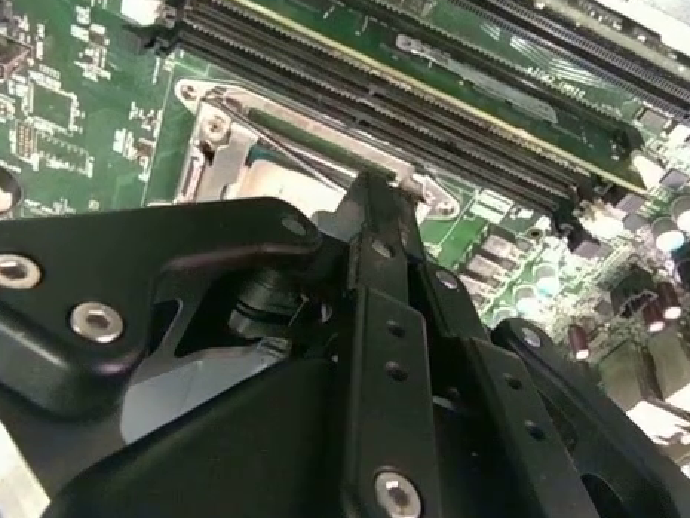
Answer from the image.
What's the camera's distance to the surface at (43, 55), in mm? The camera is 192 millimetres from the surface at (43, 55).
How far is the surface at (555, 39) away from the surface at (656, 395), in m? roughly 0.137 metres
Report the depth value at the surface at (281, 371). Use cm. It's roughly 8.6 centimetres from the lens.
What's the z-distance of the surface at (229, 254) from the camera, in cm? About 10.0 centimetres.
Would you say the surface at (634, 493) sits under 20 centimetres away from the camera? Yes.
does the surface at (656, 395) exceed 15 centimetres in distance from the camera Yes.
